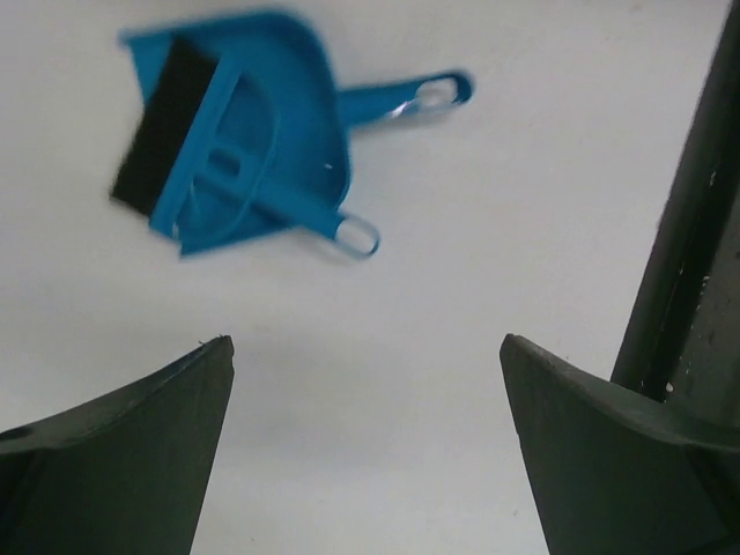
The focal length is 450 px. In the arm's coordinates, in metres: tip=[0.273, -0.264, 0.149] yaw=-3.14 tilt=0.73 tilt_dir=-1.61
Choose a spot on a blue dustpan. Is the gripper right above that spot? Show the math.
Blue dustpan: pixel (271, 49)
Where the gripper would land: (362, 276)
Offset right in the picture ≈ -0.051 m
Offset up in the picture ≈ 0.132 m
Picture right, in the arm's axes = (cos(yaw), sin(yaw)) = (cos(-3.14), sin(-3.14)) = (-1.000, -0.002)
Picture up, in the arm's axes = (-sin(yaw), cos(yaw)) = (0.002, -1.000)
Move = offset right × picture right + offset up × picture up = -0.051 × (-1.000, -0.002) + 0.132 × (0.002, -1.000) = (0.051, -0.132) m
New position = tip + move = (0.273, -0.264) + (0.051, -0.132) = (0.324, -0.396) m
Length of the move = √(0.051² + (-0.132)²) = 0.142 m
Lined up (within 0.02 m)? 0.142 ≥ 0.02, so no
